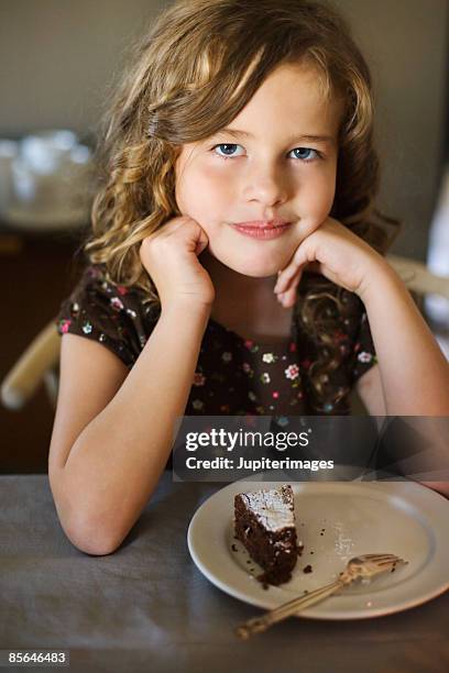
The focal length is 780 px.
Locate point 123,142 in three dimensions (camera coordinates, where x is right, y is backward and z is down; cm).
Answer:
(-10, -74, -18)

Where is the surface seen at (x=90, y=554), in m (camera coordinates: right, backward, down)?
(-0.09, -0.51, 0.14)

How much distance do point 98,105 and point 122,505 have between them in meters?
0.43

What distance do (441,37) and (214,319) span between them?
1567 mm

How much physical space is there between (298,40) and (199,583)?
43 cm

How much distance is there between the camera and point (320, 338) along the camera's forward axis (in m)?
0.80

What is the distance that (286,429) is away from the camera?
0.72m

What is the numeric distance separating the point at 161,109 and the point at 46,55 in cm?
170

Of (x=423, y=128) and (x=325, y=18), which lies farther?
(x=423, y=128)

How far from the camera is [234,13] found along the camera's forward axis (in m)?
0.64

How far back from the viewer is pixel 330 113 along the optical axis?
0.66m

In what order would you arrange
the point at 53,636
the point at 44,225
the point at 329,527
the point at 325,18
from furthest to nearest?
1. the point at 44,225
2. the point at 325,18
3. the point at 329,527
4. the point at 53,636

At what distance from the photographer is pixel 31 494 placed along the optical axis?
1.91 ft

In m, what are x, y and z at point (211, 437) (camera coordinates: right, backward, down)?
(-0.01, -0.61, 0.08)

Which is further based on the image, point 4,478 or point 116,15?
point 116,15

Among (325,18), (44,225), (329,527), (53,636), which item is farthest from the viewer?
(44,225)

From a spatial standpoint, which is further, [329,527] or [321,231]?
[321,231]

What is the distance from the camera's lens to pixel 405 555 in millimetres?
502

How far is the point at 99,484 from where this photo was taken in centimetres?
55

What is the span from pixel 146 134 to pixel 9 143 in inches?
63.8

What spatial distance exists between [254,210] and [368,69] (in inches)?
7.8

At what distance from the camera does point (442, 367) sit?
66 cm

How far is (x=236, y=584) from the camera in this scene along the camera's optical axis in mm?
460
